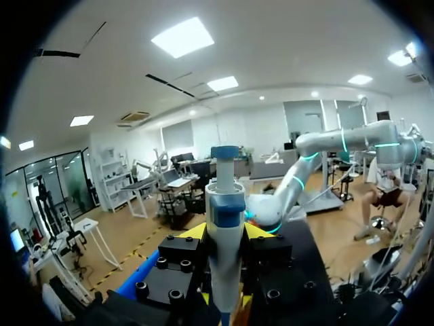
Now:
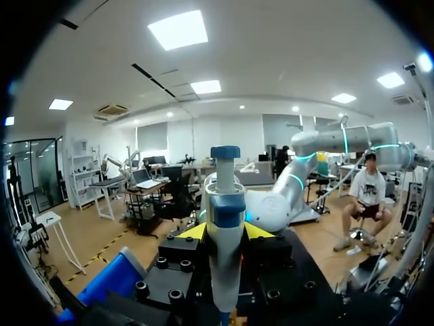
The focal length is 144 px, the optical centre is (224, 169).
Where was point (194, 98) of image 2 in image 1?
[213, 95]
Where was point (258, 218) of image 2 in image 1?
[258, 217]
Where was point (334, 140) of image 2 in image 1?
[333, 140]
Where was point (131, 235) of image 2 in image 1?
[165, 231]
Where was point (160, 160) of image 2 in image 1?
[188, 157]
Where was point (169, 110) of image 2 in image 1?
[191, 109]
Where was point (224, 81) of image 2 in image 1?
[239, 76]
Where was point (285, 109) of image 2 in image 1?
[305, 95]
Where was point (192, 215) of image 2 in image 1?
hidden
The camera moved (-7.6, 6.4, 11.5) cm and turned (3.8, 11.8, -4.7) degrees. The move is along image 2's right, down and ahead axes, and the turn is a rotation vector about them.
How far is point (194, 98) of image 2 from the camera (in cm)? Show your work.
Same point in image 1: (213, 95)
Lens distortion: too large to triangulate
Estimated depth ≈ 349.5 cm
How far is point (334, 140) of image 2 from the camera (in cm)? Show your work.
Same point in image 1: (333, 140)
Lens distortion: too large to triangulate
Estimated depth ≈ 42.7 cm
